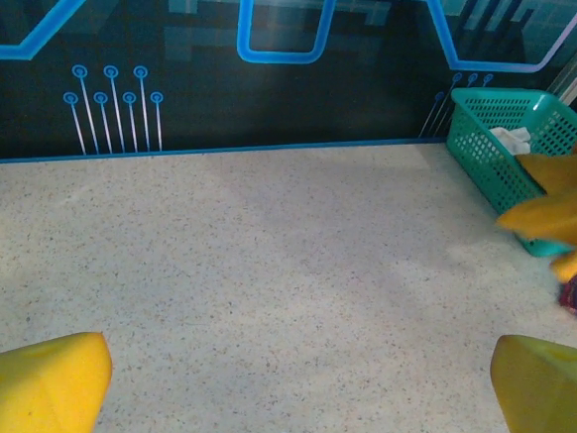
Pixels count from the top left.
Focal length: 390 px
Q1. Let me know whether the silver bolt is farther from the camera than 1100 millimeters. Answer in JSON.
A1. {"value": null}

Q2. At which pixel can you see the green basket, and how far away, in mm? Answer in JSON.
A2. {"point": [492, 159], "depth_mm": 631}

